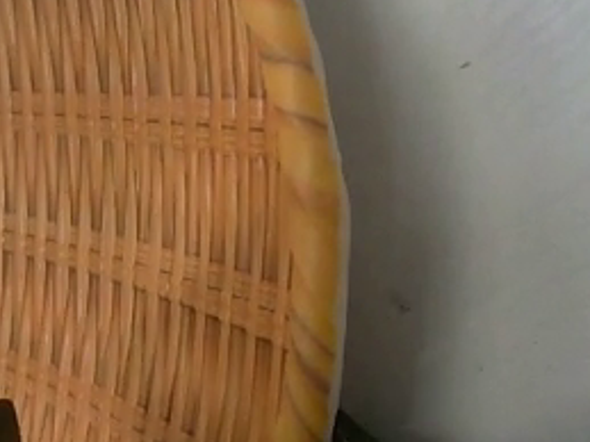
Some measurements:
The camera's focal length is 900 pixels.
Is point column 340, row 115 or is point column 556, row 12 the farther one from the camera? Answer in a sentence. Of point column 340, row 115 and point column 556, row 12, the one with the larger depth is point column 340, row 115.
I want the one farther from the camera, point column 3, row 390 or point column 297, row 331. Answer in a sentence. Comparing point column 297, row 331 and point column 3, row 390, the more distant object is point column 3, row 390.
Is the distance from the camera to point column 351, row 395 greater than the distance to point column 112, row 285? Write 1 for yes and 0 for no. 0
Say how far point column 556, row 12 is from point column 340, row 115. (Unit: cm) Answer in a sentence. Measured point to point, point column 556, row 12 and point column 340, row 115 are 3.6 centimetres apart.
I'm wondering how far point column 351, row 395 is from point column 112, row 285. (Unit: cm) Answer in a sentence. Point column 112, row 285 and point column 351, row 395 sit about 5.2 centimetres from each other.
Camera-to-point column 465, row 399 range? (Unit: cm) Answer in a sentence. From the viewpoint of this photo, point column 465, row 399 is 13.1 centimetres away.
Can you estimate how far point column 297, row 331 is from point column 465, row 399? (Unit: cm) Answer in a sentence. Taking depth into account, point column 465, row 399 and point column 297, row 331 are 2.9 centimetres apart.
